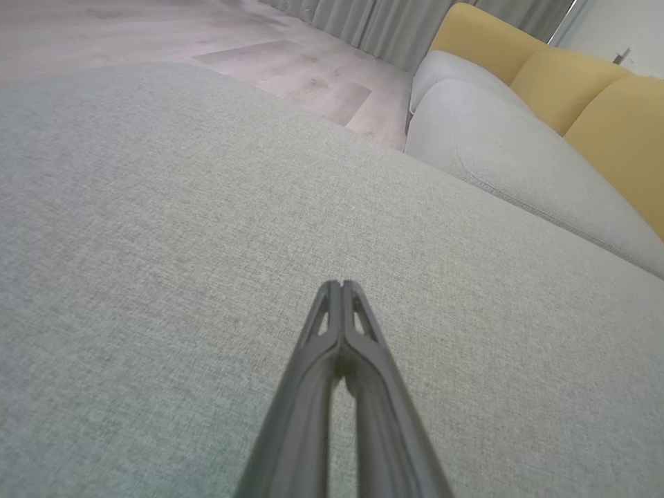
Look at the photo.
Input: which one is more distant the surface at [319, 102] or the surface at [483, 341]
Reply in plain English.
Output: Comparing the surface at [483, 341] and the surface at [319, 102], the more distant object is the surface at [319, 102].
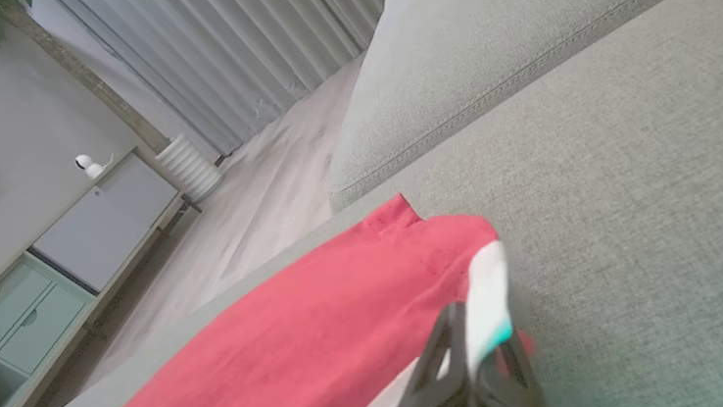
Input: which one is more distant the surface at [75, 237] or the surface at [55, 147]
Reply in plain English.
Output: Comparing the surface at [55, 147] and the surface at [75, 237], the more distant object is the surface at [55, 147].
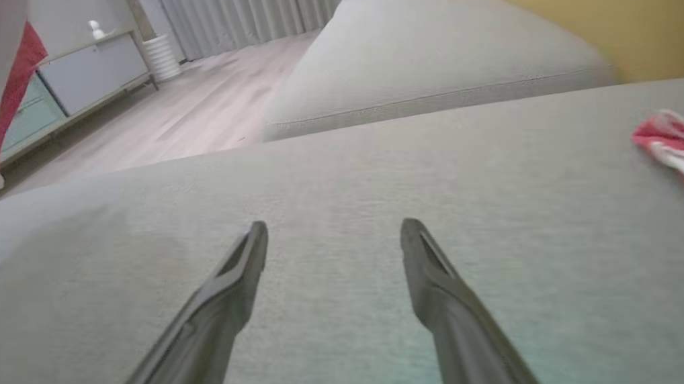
Input: which one is more distant the surface at [212, 74] or the surface at [120, 251]
Reply in plain English.
Output: Comparing the surface at [120, 251] and the surface at [212, 74], the more distant object is the surface at [212, 74].
